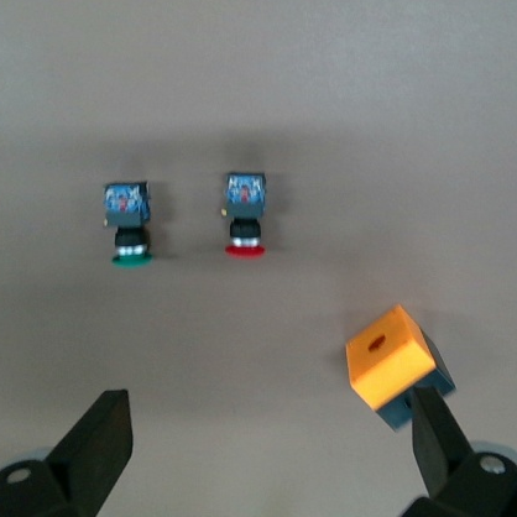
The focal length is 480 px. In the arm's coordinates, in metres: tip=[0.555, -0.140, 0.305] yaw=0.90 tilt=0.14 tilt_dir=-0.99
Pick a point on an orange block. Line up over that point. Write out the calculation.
Orange block: at (390, 356)
Spot straight below the gripper: (302, 205)
Offset right in the image ≈ 0.078 m
Offset up in the image ≈ -0.123 m
Image right, in the arm's axes = (cos(yaw), sin(yaw)) = (cos(0.90), sin(0.90)) = (0.622, 0.783)
Image up, in the arm's axes = (-sin(yaw), cos(yaw)) = (-0.783, 0.622)
Move = offset right * image right + offset up * image up = 0.078 * (0.622, 0.783) + (-0.123) * (-0.783, 0.622) = (0.145, -0.015) m
Target = tip + move = (0.555, -0.140) + (0.145, -0.015) = (0.700, -0.155) m
Distance to move = sqrt(0.145^2 + (-0.015)^2) = 0.146 m
Lined up already (within 0.02 m)? 0.146 >= 0.02, so no
